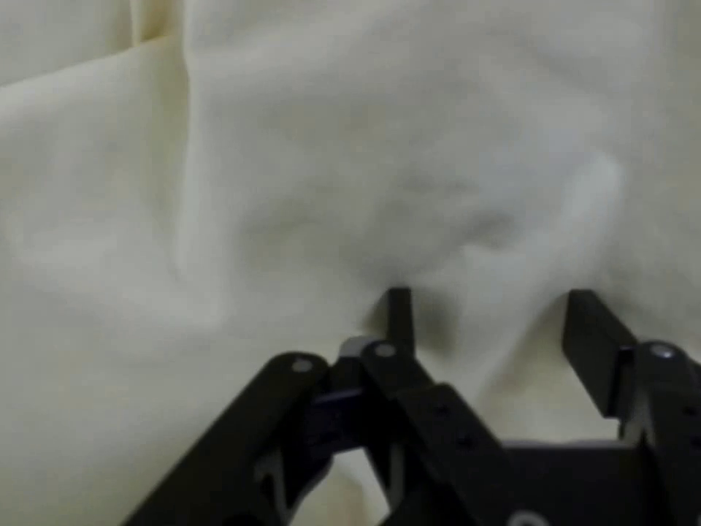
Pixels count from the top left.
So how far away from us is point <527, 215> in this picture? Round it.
~6 in.

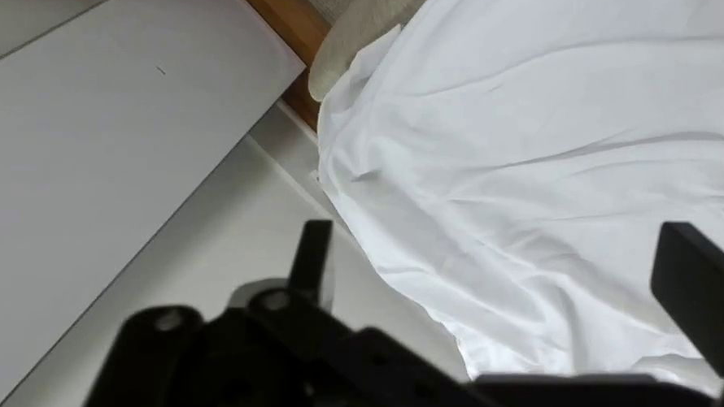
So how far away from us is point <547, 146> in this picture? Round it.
~23 in.

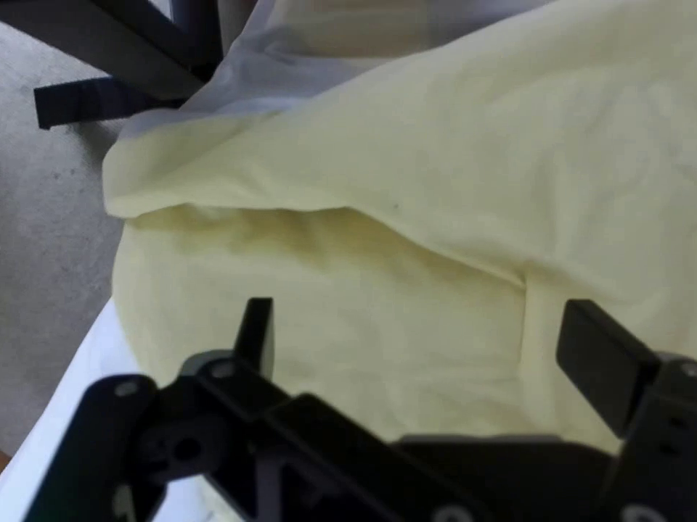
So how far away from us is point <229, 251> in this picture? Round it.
~15 in.

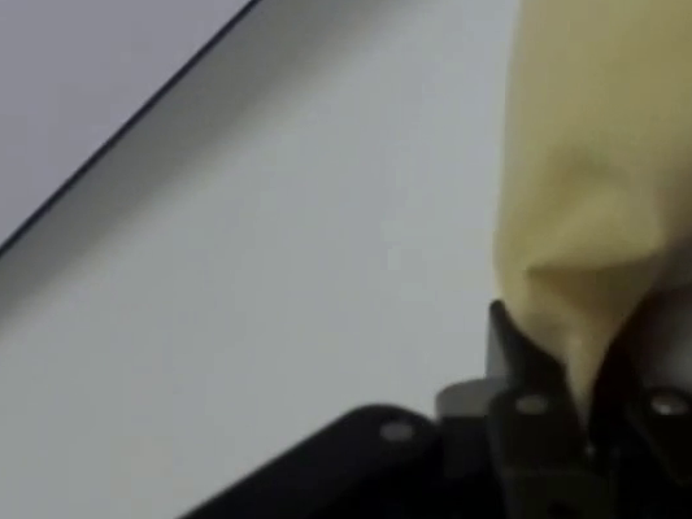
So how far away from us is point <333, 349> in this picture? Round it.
~22 in.

